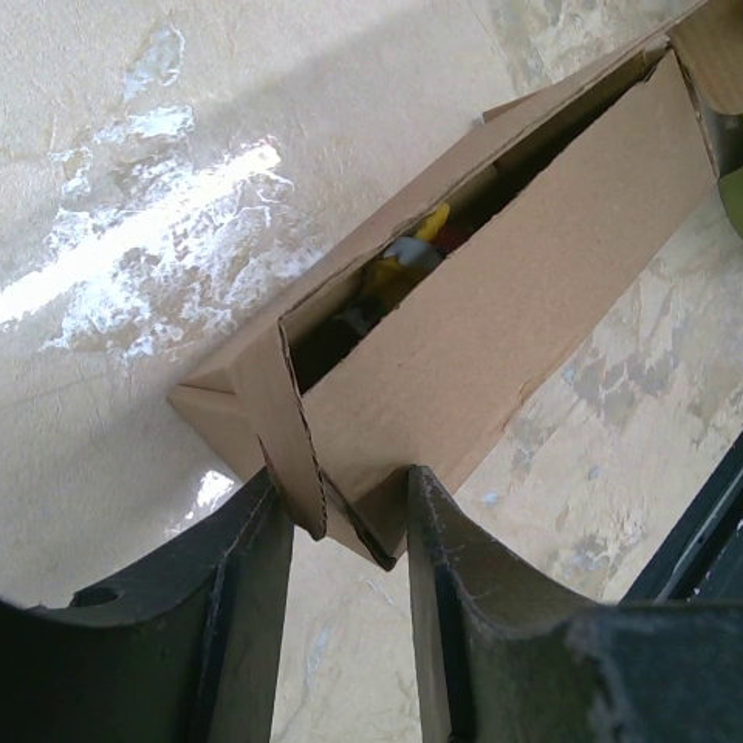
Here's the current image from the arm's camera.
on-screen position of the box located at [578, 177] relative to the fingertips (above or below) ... above
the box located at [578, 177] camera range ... 172mm
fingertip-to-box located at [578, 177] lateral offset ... right 65mm
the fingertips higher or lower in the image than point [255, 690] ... higher
